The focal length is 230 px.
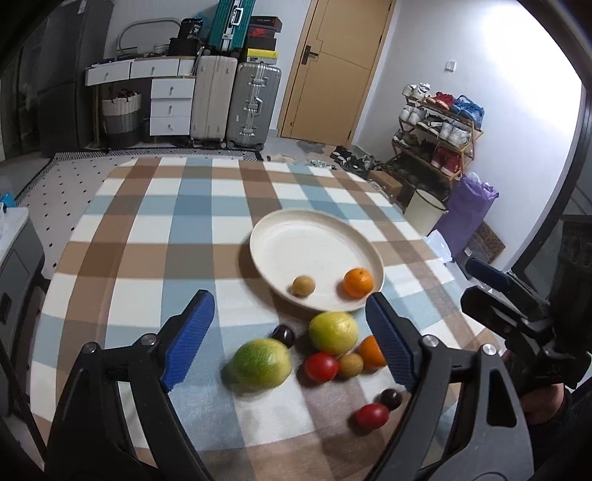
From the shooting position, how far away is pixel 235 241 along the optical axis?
1.078 ft

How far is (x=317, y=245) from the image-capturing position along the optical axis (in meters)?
0.359

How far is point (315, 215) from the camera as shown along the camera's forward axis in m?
0.391

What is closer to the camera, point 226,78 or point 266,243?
point 266,243

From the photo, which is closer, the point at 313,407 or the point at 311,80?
the point at 313,407

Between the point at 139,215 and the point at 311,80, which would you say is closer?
the point at 139,215

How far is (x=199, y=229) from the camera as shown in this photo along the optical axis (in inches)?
12.94

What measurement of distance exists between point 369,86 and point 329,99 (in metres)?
0.558

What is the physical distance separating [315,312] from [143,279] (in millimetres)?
215

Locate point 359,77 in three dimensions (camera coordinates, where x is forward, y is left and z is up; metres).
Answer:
(2.093, -0.801, 1.787)

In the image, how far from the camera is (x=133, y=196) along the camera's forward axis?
344 millimetres

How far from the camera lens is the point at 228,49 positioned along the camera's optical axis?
1277 mm

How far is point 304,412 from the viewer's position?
0.166m

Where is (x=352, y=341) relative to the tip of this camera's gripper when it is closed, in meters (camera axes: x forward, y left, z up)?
(0.073, -0.063, -0.075)

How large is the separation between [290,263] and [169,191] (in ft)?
0.877

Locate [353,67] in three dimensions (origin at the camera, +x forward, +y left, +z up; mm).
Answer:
(1994, -719, 1856)

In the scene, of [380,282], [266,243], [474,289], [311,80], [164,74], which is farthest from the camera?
[311,80]

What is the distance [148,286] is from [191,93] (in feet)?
5.673

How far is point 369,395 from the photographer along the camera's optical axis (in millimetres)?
188

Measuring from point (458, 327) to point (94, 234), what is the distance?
24.02 inches

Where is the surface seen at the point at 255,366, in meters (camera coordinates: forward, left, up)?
(0.158, 0.027, -0.107)

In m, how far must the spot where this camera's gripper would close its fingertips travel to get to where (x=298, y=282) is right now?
0.138

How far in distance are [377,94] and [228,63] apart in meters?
1.783

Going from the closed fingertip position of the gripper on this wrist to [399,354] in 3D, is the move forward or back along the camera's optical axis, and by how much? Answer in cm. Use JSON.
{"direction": "back", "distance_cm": 6.4}

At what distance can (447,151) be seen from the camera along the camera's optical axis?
1.237m

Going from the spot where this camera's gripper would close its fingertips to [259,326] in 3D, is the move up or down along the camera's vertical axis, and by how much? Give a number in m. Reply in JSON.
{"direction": "down", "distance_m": 0.068}

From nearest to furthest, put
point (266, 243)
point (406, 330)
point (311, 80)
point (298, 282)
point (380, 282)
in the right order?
point (406, 330) < point (298, 282) < point (380, 282) < point (266, 243) < point (311, 80)
